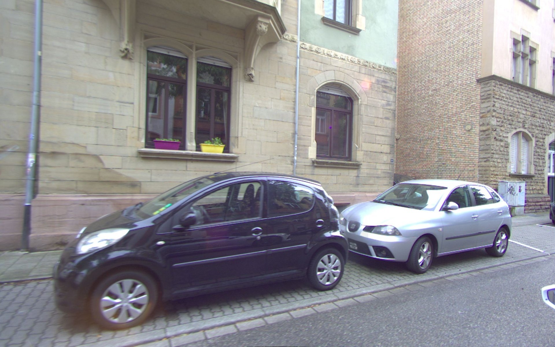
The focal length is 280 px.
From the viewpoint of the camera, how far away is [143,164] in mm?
5426

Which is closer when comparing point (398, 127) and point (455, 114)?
point (455, 114)

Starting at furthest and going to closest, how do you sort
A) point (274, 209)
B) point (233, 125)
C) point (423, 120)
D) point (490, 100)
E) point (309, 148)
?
point (423, 120) > point (490, 100) > point (309, 148) > point (233, 125) > point (274, 209)

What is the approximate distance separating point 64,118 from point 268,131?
385 cm

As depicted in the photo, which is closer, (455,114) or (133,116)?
(133,116)

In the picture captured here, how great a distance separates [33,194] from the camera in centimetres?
466

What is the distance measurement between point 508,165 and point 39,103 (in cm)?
1620

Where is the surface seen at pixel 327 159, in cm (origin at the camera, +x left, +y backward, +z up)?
(-125, -754, 40)

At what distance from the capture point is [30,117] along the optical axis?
15.5 ft

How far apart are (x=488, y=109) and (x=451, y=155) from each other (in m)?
2.24

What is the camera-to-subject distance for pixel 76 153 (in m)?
4.95

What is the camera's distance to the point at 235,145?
20.4ft

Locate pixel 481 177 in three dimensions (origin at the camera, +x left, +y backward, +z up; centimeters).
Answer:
(-822, -1158, -7)

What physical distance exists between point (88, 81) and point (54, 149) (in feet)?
4.11

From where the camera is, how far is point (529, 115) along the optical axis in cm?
1300

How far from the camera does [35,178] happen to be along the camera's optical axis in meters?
4.67

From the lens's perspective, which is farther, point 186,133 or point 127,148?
point 186,133

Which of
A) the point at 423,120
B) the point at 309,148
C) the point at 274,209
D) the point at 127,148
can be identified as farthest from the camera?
the point at 423,120

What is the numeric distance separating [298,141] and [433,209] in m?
3.52

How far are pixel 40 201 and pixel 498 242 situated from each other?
27.8 ft

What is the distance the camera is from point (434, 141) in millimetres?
13452

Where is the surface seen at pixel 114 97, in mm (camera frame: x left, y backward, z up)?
(2992, -5162, 1372)

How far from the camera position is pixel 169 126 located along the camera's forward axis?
10256mm
